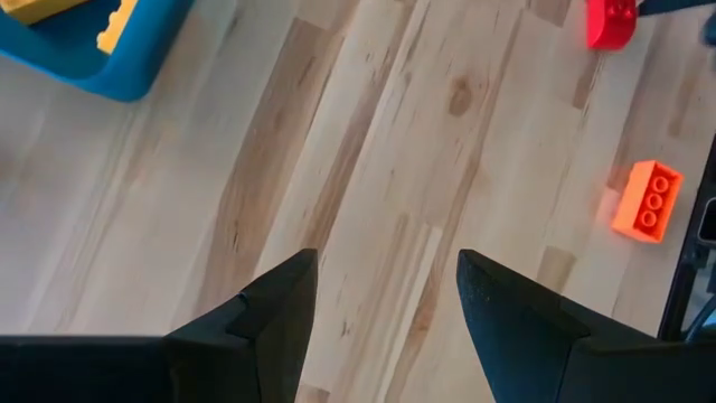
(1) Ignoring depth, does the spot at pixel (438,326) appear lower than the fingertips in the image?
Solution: yes
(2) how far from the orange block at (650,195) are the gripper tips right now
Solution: roughly 30.9 cm
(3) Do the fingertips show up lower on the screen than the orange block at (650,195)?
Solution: yes
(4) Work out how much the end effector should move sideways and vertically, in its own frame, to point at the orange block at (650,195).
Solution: 23.6 cm to the right and 4.1 cm down
